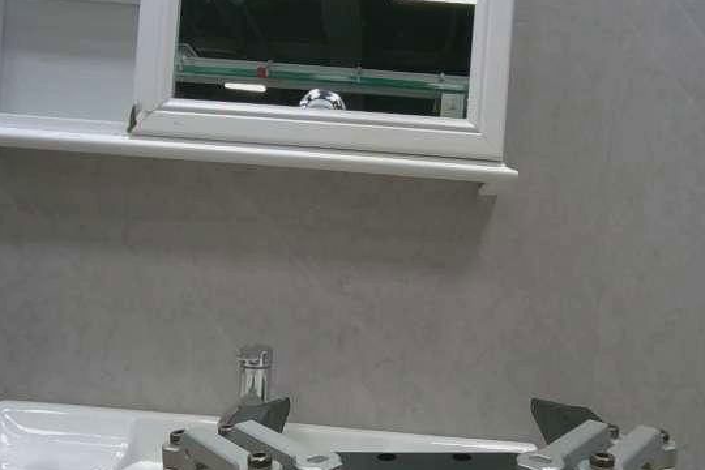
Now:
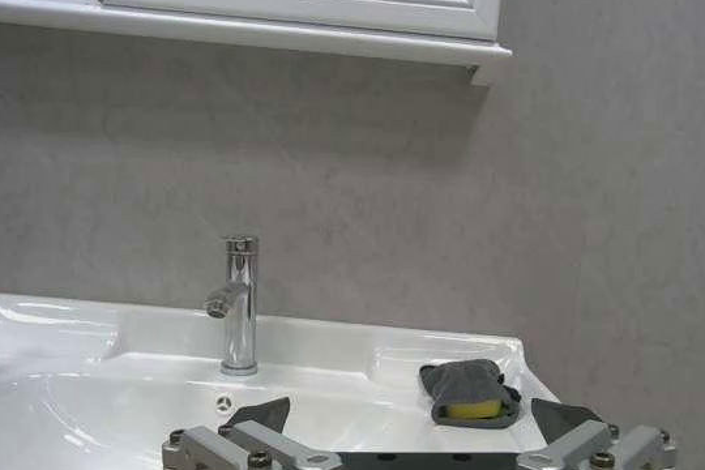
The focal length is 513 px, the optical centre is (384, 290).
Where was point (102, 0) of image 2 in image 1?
[130, 131]
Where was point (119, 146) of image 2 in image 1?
[138, 257]
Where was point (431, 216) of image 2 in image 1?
[442, 321]
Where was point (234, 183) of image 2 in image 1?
[248, 291]
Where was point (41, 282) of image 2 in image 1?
[55, 389]
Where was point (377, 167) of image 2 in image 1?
[389, 275]
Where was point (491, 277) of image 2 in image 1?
[504, 381]
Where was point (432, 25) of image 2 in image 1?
[441, 148]
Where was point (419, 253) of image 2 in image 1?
[431, 358]
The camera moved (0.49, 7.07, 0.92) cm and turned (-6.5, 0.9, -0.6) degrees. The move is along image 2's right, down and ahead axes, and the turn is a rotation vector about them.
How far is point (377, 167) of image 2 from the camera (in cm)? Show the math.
Match in image 1: (389, 275)
Lens distortion: small
With the camera's turn undone = (389, 275) rotated by (6.5, -0.9, 0.6) degrees = (381, 216)
Disparity in y = 216 − 167 = 49 px
Pixels from centre = 216 − 290 = -74 px
Depth = (focal length × move down − pixels from centre × move ahead) ÷ disparity = (513 × 7.07 − (-74) × 0.92) ÷ 49 = (3626.91 − (-68.08)) ÷ 49 = 3694.99 ÷ 49 = 75.4 cm
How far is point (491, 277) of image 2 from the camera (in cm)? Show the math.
Match in image 1: (504, 381)
Lens distortion: small
With the camera's turn undone = (504, 381) rotated by (6.5, -0.9, 0.6) degrees = (493, 323)
Disparity in y = 323 − 277 = 46 px
Pixels from centre = 323 − 290 = 33 px
Depth = (focal length × move down − pixels from centre × move ahead) ÷ disparity = (513 × 7.07 − 33 × 0.92) ÷ 46 = (3626.91 − 30.36) ÷ 46 = 3596.55 ÷ 46 = 78.2 cm
